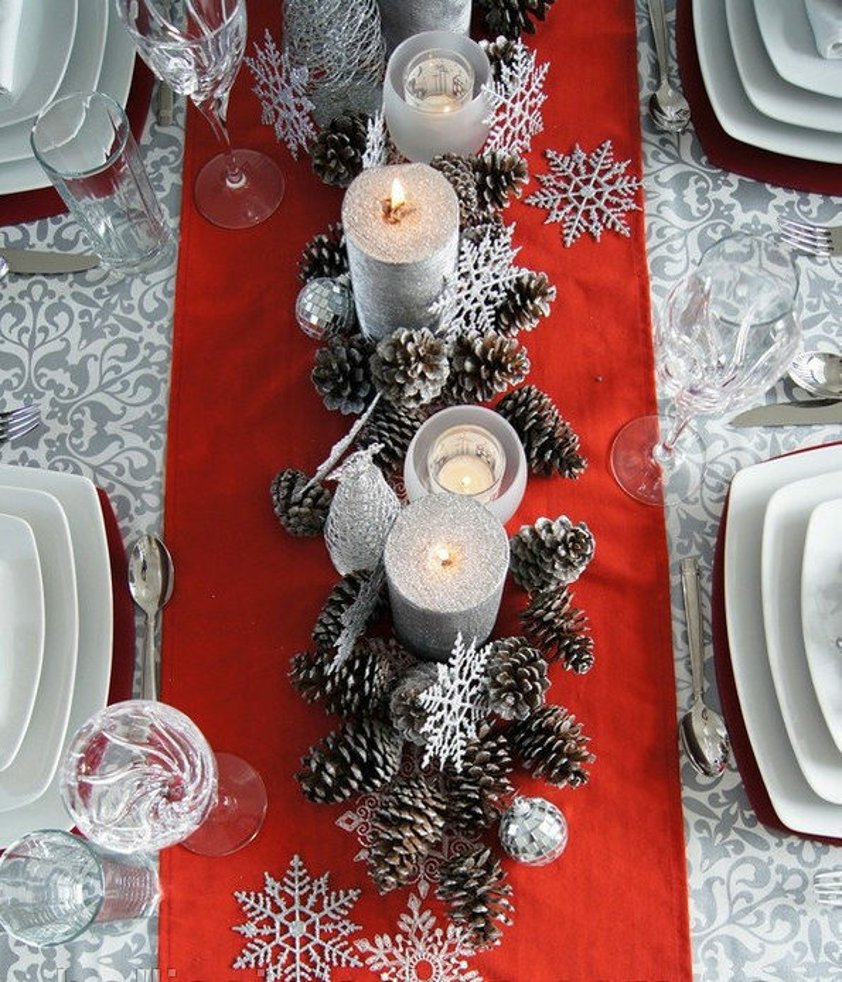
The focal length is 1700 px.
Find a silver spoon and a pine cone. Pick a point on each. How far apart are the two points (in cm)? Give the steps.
Silver spoon: pixel (701, 718), depth ≈ 118.3 cm
Pine cone: pixel (348, 677), depth ≈ 114.9 cm
Offset in the image plane ≈ 24.6 cm
Depth offset = 118.3 - 114.9 = 3.4 cm
Total distance = sqrt(offset in the image plane^2 + depth offset^2) = sqrt(24.6^2 + 3.4^2) = 24.8 cm
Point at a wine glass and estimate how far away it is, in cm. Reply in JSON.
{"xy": [712, 360], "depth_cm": 118.0}
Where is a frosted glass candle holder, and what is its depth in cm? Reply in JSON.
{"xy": [449, 118], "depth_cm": 125.4}
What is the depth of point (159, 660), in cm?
122.2
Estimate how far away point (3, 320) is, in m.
1.324
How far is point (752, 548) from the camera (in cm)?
120.3
